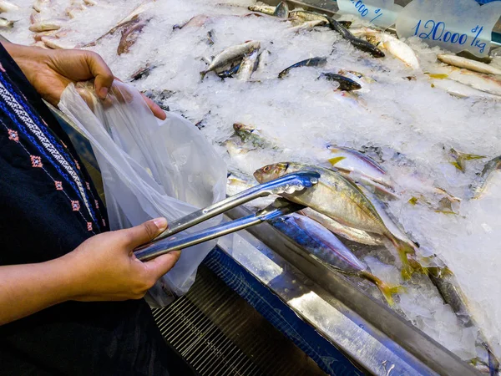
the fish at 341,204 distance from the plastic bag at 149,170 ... 10.0 in
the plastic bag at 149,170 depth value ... 20.7 in
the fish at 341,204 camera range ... 19.4 in
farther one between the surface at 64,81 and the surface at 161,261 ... The surface at 64,81
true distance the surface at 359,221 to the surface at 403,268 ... 3.0 in
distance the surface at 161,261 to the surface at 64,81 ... 10.4 in
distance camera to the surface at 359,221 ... 19.5 in
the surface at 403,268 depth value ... 19.0 in
